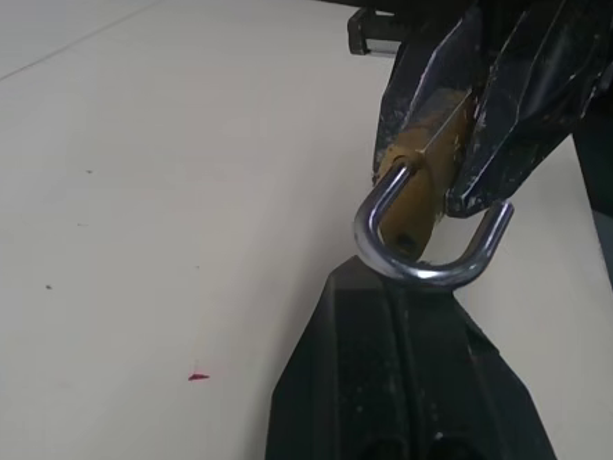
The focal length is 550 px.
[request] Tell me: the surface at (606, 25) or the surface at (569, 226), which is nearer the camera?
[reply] The surface at (606, 25)
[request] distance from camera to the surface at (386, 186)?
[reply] 7.9 cm
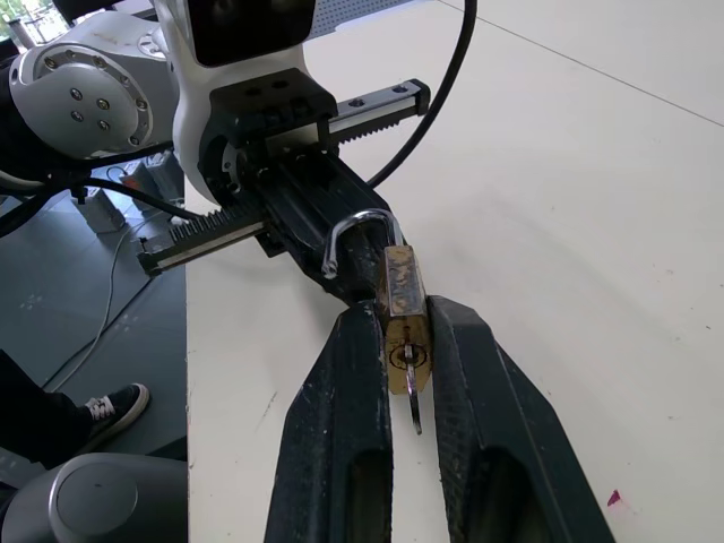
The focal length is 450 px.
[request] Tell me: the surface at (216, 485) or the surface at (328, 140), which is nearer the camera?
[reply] The surface at (328, 140)
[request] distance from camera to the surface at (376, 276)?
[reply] 11.8 cm
